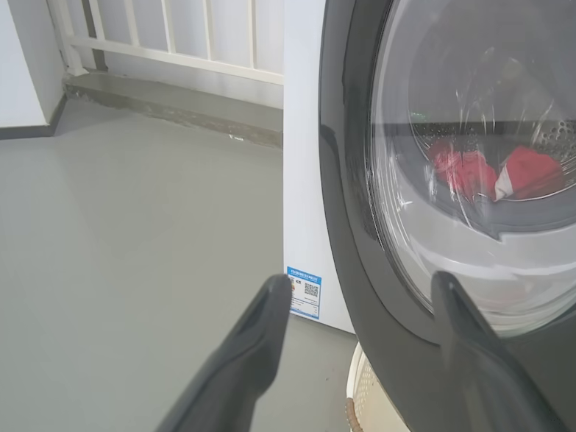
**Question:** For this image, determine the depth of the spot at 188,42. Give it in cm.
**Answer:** Close to 151.4 cm.

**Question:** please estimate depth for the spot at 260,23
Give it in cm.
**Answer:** The depth is 132.7 cm.

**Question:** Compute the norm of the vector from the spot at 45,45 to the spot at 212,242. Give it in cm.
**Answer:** My estimate is 120.7 cm.

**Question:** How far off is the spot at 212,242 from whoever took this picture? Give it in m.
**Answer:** 0.981 m.

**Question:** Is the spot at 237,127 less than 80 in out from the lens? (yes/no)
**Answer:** Yes.

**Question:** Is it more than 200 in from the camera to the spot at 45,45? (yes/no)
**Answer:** No.

